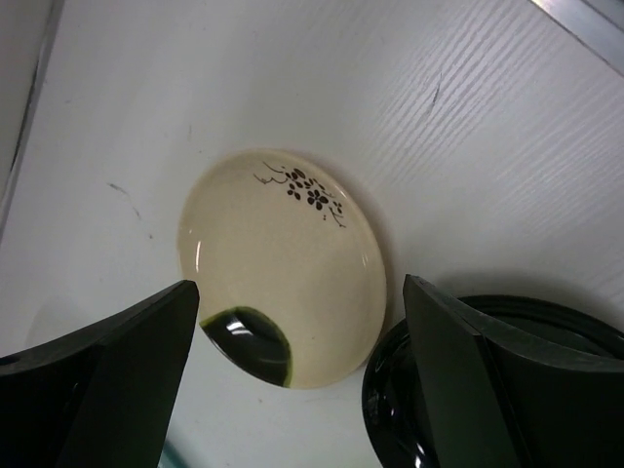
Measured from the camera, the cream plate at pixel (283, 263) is 246 mm away.
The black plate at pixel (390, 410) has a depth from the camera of 220 mm.
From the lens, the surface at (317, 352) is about 248 mm away.
